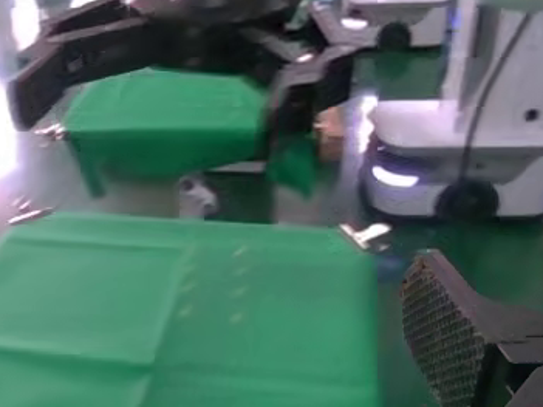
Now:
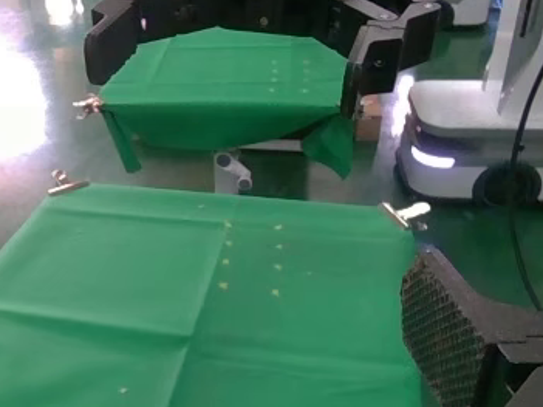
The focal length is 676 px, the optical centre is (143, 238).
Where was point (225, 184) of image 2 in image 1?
[188, 209]
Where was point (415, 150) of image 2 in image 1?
[377, 170]
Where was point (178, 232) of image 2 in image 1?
[141, 259]
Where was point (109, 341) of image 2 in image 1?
[72, 371]
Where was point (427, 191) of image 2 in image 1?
[390, 209]
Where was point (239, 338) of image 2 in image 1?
[201, 364]
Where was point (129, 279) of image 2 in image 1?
[92, 307]
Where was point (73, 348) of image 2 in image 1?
[36, 380]
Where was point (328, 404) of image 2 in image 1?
out of view
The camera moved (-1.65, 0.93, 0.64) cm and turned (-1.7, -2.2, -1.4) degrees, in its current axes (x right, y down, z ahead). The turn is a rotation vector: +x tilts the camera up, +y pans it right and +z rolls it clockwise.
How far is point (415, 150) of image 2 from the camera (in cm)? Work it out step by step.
In image 1: (377, 170)
Lens distortion: small
With the camera's turn undone = (377, 170) rotated by (1.7, 2.2, 1.4) degrees = (409, 155)
Disparity in x = 409 − 415 = -6 px, too small to triangulate
Estimated depth ≈ 207.5 cm
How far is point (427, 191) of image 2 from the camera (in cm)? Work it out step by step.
In image 1: (390, 209)
Lens distortion: small
With the camera's turn undone = (390, 209) rotated by (1.7, 2.2, 1.4) degrees = (421, 195)
Disparity in x = 421 − 427 = -6 px, too small to triangulate
Estimated depth ≈ 211.2 cm
